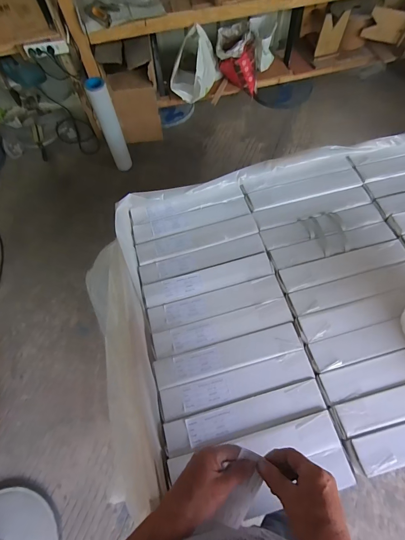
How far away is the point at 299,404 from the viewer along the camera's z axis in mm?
553

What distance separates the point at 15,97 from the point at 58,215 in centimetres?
83.0

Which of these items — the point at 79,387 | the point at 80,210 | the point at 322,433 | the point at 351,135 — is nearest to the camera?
the point at 322,433

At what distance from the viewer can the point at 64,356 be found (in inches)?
53.90

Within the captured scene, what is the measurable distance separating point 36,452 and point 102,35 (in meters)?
2.09

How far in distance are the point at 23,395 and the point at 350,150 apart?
5.455 ft

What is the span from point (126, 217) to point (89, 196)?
4.141 ft

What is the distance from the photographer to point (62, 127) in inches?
79.64

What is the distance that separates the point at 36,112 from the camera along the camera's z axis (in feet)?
6.87

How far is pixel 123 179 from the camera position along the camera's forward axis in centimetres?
192.3

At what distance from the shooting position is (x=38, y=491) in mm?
1205

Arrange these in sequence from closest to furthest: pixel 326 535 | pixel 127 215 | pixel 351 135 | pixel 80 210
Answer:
pixel 326 535
pixel 127 215
pixel 80 210
pixel 351 135

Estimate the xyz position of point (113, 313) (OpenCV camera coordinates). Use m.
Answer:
(-0.251, 0.122, 0.812)

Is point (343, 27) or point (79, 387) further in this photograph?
point (343, 27)

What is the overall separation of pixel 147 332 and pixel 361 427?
0.45m

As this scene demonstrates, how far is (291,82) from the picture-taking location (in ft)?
6.85

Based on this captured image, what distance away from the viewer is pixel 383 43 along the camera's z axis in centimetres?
205.5

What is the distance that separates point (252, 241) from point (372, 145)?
480 millimetres

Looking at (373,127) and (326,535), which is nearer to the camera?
(326,535)

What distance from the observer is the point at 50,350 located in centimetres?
137.6

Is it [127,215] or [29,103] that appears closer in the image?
[127,215]

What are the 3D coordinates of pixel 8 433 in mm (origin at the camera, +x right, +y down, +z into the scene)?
(-875, 740, 1296)

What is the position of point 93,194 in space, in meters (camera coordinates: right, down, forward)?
(-0.702, -0.484, 1.844)
